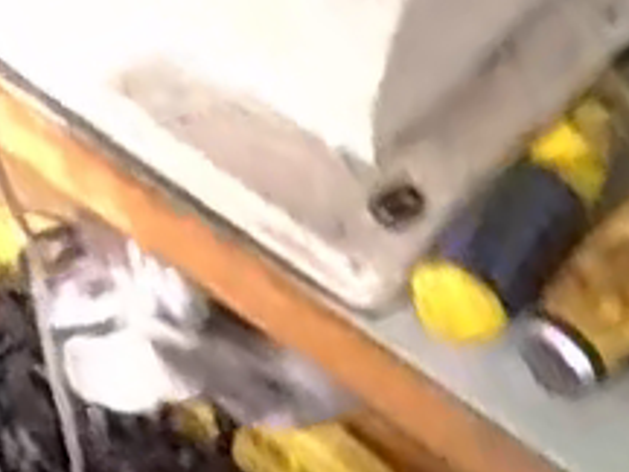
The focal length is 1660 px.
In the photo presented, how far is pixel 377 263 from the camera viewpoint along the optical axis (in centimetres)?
45.3

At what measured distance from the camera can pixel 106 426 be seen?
988mm

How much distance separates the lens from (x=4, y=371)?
3.410 feet

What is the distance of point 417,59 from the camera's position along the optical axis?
1.482 ft

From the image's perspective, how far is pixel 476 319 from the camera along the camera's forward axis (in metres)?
0.435

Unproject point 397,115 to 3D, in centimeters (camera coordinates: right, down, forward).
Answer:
(2.3, -3.3, 45.4)

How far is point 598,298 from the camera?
41.4cm

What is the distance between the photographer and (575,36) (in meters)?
0.492

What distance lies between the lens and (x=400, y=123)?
0.456 m

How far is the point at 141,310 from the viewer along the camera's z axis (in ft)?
1.928
